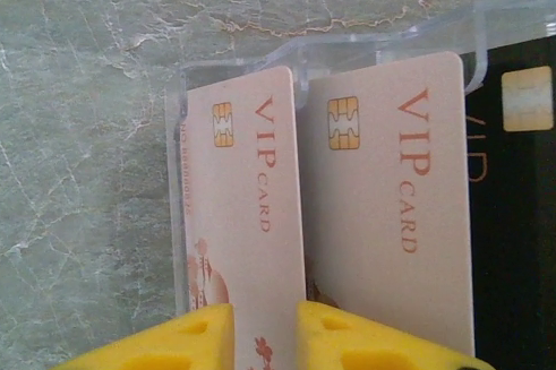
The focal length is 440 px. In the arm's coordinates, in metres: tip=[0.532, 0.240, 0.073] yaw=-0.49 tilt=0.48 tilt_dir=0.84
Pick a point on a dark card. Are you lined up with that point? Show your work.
Dark card: at (546, 227)
Spot straight below the gripper: (262, 318)
Error right in the picture ≈ 0.042 m
Error up in the picture ≈ 0.023 m
Picture right, in the arm's axes = (cos(yaw), sin(yaw)) = (cos(-0.49), sin(-0.49)) = (0.882, -0.471)
Picture up, in the arm's axes = (-sin(yaw), cos(yaw)) = (0.471, 0.882)
Move = error right × picture right + error up × picture up = 0.042 × (0.882, -0.471) + 0.023 × (0.471, 0.882) = (0.048, 0.001) m
Target = tip + move = (0.532, 0.240) + (0.048, 0.001) = (0.580, 0.241) m
Distance to move = √(0.048² + 0.001²) = 0.048 m
Lined up (within 0.02 m)? 0.048 ≥ 0.02, so no
